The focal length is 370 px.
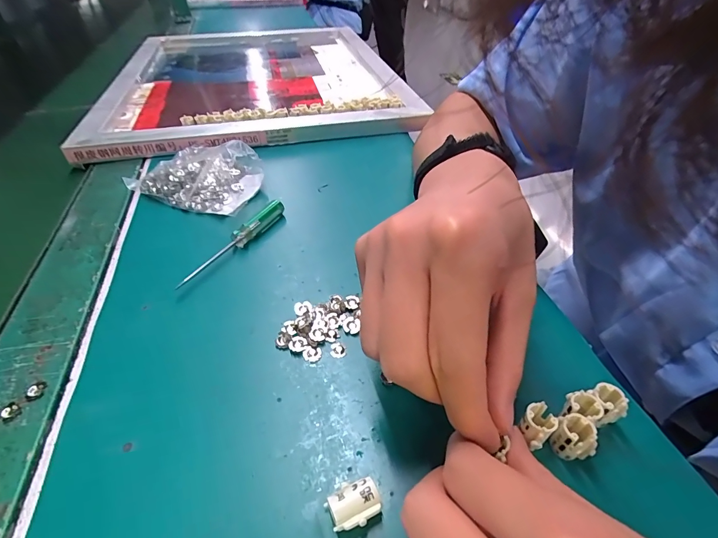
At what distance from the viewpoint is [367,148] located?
17.57 inches

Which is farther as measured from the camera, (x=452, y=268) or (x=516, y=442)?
(x=516, y=442)

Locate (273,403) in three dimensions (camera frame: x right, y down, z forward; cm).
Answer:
(-4.8, 7.5, 20.5)

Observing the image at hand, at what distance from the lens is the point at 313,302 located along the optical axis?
0.257 metres

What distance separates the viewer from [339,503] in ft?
0.523

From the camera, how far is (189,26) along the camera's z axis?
86.2 cm

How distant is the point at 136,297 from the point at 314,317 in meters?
0.133

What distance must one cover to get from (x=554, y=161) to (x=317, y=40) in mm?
597

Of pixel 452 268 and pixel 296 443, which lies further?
pixel 296 443

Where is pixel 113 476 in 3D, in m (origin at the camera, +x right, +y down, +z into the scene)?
(-0.116, 0.099, 0.175)

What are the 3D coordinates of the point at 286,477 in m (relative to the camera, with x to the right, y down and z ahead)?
(-0.035, 0.101, 0.178)

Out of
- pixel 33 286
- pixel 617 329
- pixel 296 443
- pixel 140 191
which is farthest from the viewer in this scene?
pixel 140 191

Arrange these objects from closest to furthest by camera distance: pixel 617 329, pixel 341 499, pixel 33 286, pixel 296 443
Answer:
pixel 341 499 < pixel 296 443 < pixel 33 286 < pixel 617 329

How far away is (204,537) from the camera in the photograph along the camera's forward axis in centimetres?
16.0

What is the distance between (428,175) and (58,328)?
261mm

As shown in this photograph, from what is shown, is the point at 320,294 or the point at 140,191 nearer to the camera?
the point at 320,294

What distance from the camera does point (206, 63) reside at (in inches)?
25.47

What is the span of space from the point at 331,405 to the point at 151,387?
10.5cm

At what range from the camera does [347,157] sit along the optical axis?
1.448 ft

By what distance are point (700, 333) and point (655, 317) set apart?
0.031m

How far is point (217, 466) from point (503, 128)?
340 millimetres

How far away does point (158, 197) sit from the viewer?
0.342 metres

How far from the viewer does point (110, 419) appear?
0.649 ft
